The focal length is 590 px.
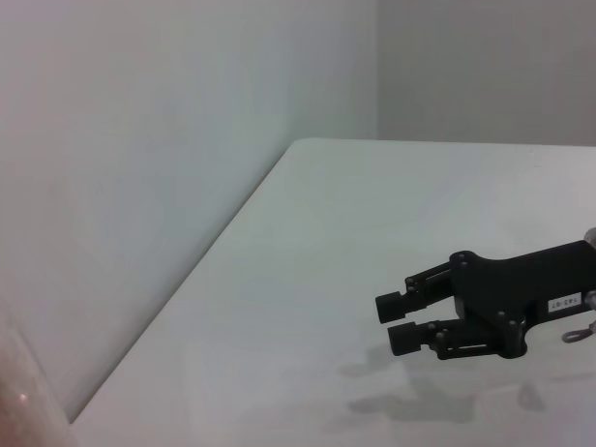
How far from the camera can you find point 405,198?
0.667m

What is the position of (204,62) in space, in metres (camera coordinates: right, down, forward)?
(-0.087, -0.151, 0.553)

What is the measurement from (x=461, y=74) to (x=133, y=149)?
2.174 feet

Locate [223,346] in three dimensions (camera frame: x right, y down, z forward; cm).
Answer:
(-6.2, 10.4, 49.3)

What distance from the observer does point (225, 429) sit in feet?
1.392

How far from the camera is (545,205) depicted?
63.2cm

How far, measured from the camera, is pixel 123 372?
1.567 ft

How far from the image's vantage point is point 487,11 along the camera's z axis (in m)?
0.910

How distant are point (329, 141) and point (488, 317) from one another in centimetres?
48.6

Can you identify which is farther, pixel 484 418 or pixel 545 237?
pixel 545 237

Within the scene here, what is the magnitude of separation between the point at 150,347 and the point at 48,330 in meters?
0.098

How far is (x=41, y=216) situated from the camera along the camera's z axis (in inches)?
15.58

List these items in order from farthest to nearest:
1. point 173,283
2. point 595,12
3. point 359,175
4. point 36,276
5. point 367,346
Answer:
1. point 595,12
2. point 359,175
3. point 173,283
4. point 367,346
5. point 36,276

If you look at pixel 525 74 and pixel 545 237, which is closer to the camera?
pixel 545 237

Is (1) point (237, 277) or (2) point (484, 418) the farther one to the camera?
(1) point (237, 277)

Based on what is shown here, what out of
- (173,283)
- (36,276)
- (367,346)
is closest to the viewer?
(36,276)

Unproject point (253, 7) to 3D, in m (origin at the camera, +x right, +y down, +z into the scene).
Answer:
(-0.046, -0.227, 0.621)

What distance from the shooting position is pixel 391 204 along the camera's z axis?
0.659 metres

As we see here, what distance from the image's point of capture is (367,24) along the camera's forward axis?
38.28 inches

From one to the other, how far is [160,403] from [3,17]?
285 millimetres

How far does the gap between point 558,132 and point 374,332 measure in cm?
64.1

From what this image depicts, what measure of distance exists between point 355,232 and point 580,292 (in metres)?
0.274

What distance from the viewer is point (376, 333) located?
49.3cm
